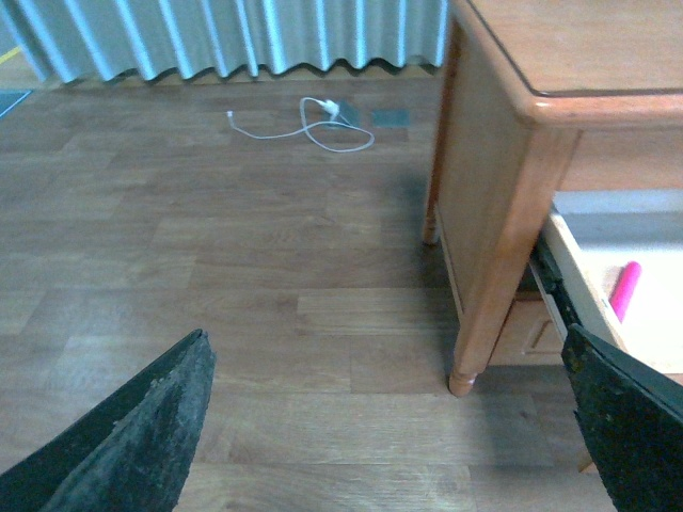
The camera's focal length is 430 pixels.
Estimate how far from the lens point x=152, y=493 is. In centimeters, please. Round it. Answer in JSON. Answer: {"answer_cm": 8}
Work out how far point x=79, y=159 is from the camera's viewpoint. In centimeters, please. Round it. Answer in JSON. Answer: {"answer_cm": 130}
I want to know how far point x=238, y=15 is from the camera. In centimeters, please. Round it. Answer in JSON. Answer: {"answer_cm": 148}
Which one is closer up, point x=153, y=130 or point x=321, y=69? Answer in JSON. Answer: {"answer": "point x=153, y=130"}
Can you tell how far point x=141, y=246 is from the camera (centimeters)? Round it. Answer in JSON. Answer: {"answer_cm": 101}
Please tell me the depth of point x=326, y=133 as seen from the camera. In centimeters, please. Round it. Answer in JSON. Answer: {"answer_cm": 136}
How far is point x=141, y=246 to point x=153, y=130 (centimeters)? Round it. Answer in JSON. Answer: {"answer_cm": 59}
